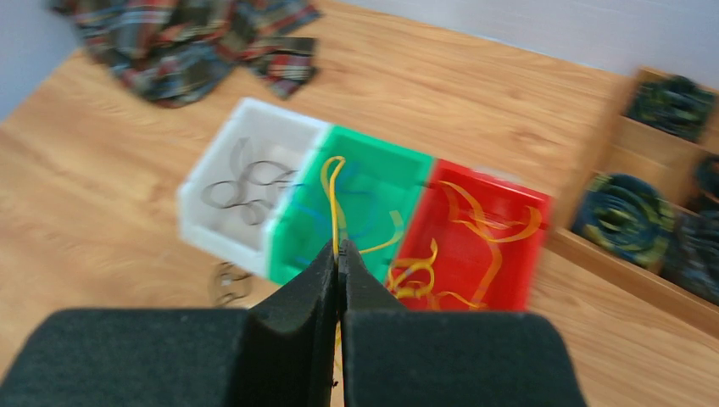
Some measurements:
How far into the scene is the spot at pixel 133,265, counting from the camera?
44.7 centimeters.
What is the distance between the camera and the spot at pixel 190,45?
55.6 centimeters.
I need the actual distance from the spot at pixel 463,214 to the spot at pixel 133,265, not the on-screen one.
40.6 centimeters.
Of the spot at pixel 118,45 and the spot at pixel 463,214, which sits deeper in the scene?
The spot at pixel 118,45.
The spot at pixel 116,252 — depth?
45.7 centimeters.
